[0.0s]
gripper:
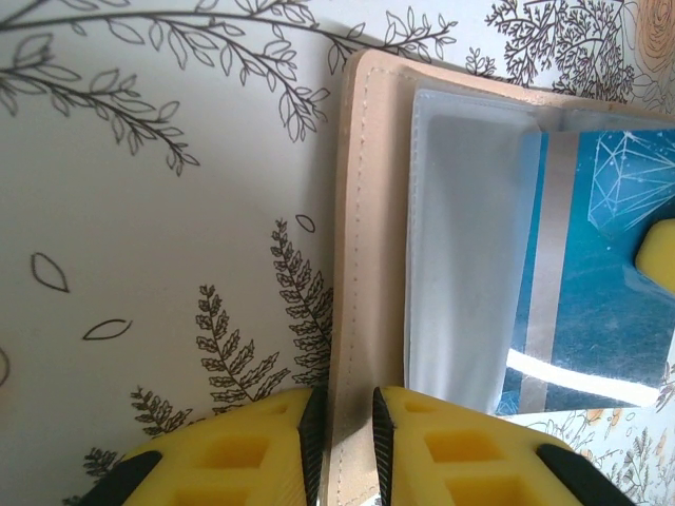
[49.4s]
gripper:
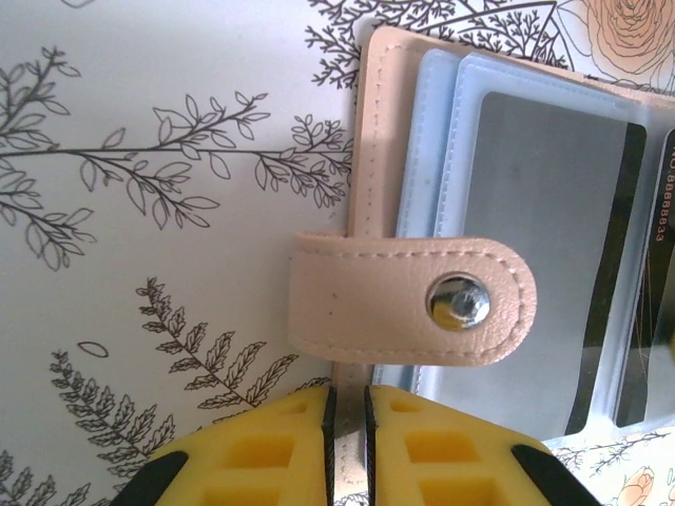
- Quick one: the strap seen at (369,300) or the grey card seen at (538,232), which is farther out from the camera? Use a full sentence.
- Looking at the grey card seen at (538,232) and the strap seen at (369,300), the one further back is the grey card.
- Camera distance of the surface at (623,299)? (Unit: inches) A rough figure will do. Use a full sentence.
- The distance between the camera and the surface at (623,299) comes out to 4 inches.
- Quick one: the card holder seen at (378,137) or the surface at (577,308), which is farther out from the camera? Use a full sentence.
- Depth comparison of the surface at (577,308) and the card holder seen at (378,137): the farther is the surface at (577,308).
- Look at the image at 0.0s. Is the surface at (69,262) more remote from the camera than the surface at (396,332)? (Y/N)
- N
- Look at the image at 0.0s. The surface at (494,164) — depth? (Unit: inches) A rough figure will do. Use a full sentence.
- The surface at (494,164) has a depth from the camera of 4 inches.
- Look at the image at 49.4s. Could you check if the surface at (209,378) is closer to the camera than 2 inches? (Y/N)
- N
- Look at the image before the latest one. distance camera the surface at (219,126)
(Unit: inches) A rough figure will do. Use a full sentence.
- The surface at (219,126) has a depth from the camera of 3 inches.
